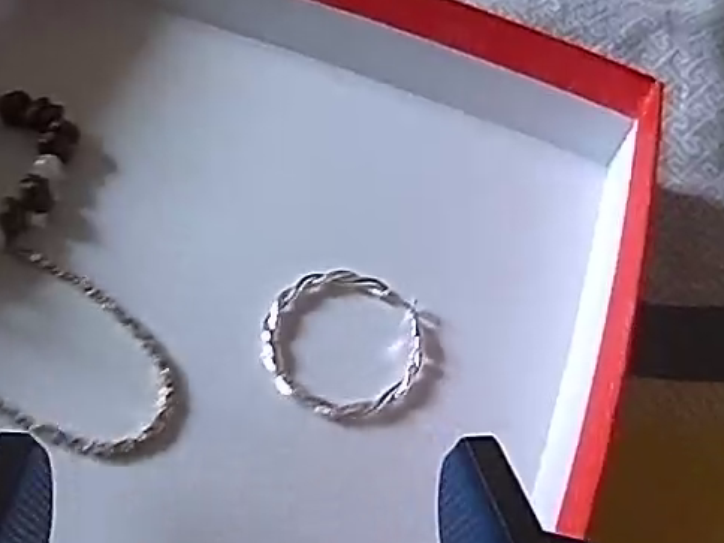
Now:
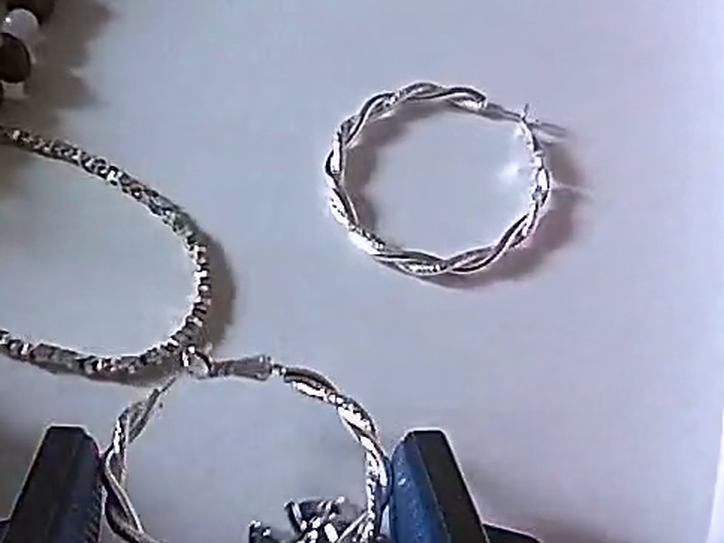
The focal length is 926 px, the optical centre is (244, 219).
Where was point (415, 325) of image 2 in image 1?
[310, 451]
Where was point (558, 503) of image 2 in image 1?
out of view
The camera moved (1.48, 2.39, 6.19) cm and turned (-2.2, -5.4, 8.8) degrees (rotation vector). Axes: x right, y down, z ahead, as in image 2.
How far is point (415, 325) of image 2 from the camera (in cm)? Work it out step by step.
Match in image 1: (310, 451)
Lens distortion: small
Corrected for the turn = (310, 451) rotated by (2.2, 5.4, -8.8) degrees = (430, 397)
Shift in y = 397 - 325 = 72 px
Pixels from centre = 397 - 219 = 178 px
Depth = (focal length * move down - pixels from centre * move ahead) / shift = (926 * 2.39 - 178 * 6.19) / 72 = (2213.14 - 1101.82) / 72 = 1111.32 / 72 = 15.4 cm
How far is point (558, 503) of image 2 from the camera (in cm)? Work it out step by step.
Match in image 1: out of view, so can't triangulate
Estimated depth: about 12.9 cm
